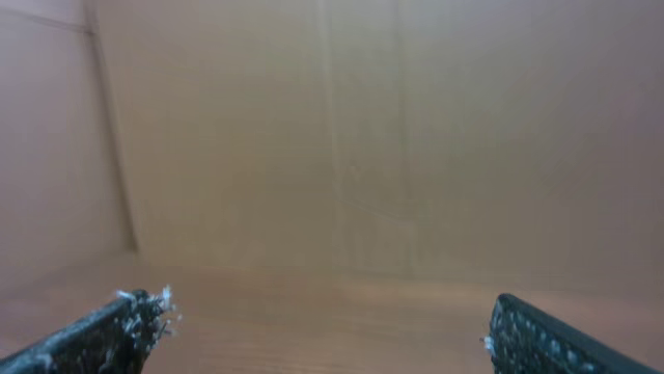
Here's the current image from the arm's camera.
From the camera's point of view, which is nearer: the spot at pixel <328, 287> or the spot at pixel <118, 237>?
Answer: the spot at pixel <328, 287>
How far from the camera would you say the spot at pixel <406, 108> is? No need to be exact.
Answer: 586 mm
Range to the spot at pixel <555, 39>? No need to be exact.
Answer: 474 mm
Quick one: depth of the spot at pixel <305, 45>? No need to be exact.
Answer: 647 mm
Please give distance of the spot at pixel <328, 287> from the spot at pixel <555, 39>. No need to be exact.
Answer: 553 mm
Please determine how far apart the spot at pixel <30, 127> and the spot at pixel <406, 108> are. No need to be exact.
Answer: 897 mm
